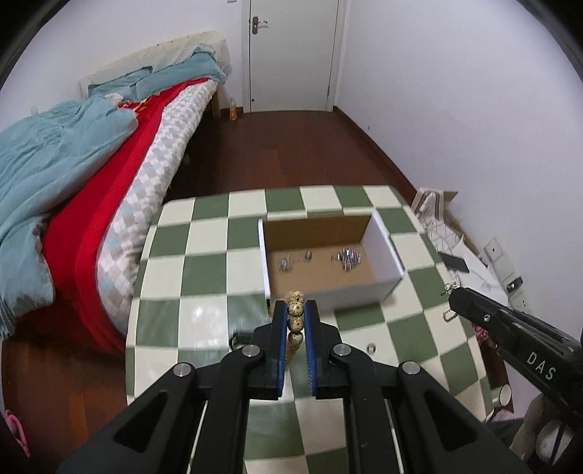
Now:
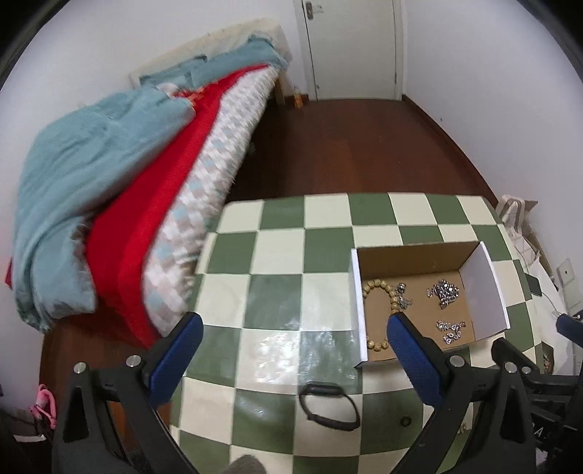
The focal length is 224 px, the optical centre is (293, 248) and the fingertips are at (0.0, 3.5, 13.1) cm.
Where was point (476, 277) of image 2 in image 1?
[373, 243]
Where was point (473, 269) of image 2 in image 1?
[370, 237]
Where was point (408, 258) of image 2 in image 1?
[311, 230]
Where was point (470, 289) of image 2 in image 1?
[370, 255]
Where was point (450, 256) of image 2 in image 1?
[350, 228]
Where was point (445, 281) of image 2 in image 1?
[347, 249]
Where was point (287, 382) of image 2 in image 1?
[219, 336]
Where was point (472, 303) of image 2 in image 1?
[373, 267]
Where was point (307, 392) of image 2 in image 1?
[234, 340]
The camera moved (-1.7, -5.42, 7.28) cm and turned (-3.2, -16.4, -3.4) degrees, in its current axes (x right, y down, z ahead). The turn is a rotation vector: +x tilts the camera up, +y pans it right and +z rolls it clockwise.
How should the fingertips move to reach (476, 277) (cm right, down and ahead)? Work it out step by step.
Same point in image 1: (373, 243)
Lens distortion: too large to triangulate
Depth by eye ≈ 21.7 cm
Right of the camera ≈ 23.8 cm
Down from the camera ≈ 3.8 cm
From the fingertips = (right, down, depth) - fingertips = (23.8, 3.8, 21.7) - (0.0, 3.5, 13.1) = (23.8, 0.3, 8.6) cm
Between the fingers? no
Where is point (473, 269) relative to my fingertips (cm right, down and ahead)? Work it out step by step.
Same point in image 1: (370, 237)
Lens distortion: too large to triangulate
Depth by eye ≈ 22.6 cm
Right of the camera ≈ 23.9 cm
Down from the camera ≈ 2.8 cm
From the fingertips = (right, down, depth) - fingertips = (23.9, 2.8, 22.6) - (0.0, 3.5, 13.1) = (23.9, -0.7, 9.5) cm
Between the fingers? no
